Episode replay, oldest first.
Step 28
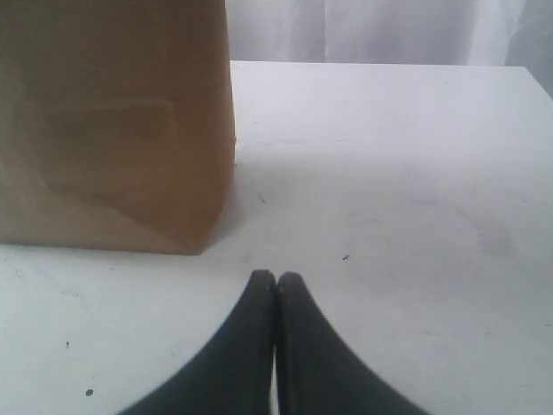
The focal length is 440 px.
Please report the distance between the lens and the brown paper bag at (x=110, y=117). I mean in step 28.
28 centimetres.

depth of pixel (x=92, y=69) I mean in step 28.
26 centimetres.

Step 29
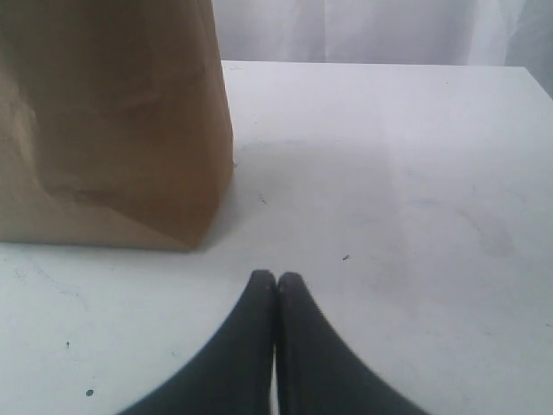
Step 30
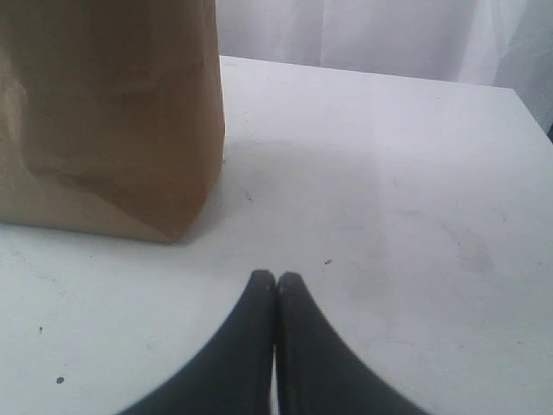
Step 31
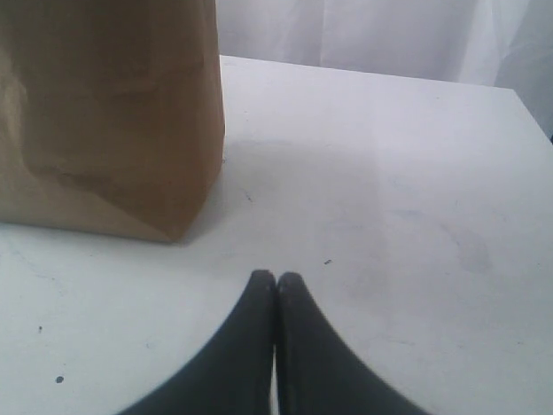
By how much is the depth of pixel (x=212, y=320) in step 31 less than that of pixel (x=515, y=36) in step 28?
36 centimetres.

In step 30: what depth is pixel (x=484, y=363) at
29 centimetres.

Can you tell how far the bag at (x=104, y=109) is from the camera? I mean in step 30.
28 centimetres.

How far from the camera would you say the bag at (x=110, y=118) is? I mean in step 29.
28 centimetres.

